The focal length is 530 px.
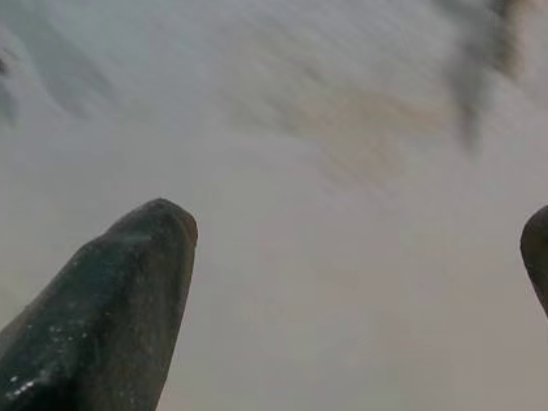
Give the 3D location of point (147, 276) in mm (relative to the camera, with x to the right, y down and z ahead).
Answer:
(-18, 10, 78)

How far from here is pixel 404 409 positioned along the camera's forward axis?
317 millimetres

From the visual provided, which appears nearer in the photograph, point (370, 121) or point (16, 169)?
point (370, 121)

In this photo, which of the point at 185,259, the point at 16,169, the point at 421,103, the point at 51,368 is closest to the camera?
the point at 51,368

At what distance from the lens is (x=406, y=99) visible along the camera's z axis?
0.213 metres

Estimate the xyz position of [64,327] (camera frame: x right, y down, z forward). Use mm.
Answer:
(-24, 14, 64)

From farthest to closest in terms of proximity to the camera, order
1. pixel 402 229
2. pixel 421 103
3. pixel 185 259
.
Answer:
pixel 402 229 > pixel 421 103 > pixel 185 259

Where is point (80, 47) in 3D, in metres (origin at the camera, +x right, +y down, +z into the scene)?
(-0.085, -0.070, 0.237)

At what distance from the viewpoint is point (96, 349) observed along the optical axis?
2.52 inches

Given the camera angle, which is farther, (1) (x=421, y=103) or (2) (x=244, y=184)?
(2) (x=244, y=184)

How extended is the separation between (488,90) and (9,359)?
190 millimetres

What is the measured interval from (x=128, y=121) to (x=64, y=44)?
4.2 centimetres

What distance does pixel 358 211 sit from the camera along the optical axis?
251 millimetres

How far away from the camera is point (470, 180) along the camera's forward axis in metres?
0.225

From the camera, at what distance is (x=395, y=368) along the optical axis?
0.300 metres

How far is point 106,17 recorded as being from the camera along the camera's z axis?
226mm

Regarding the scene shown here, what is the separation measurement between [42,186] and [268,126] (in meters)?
0.134

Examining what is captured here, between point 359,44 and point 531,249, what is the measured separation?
13.1 centimetres

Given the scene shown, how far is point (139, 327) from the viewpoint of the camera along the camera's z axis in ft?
0.248

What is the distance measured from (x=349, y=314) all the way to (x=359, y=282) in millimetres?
24

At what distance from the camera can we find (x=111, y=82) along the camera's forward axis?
244mm

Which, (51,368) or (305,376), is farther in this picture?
(305,376)

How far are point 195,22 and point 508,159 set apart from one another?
0.142m
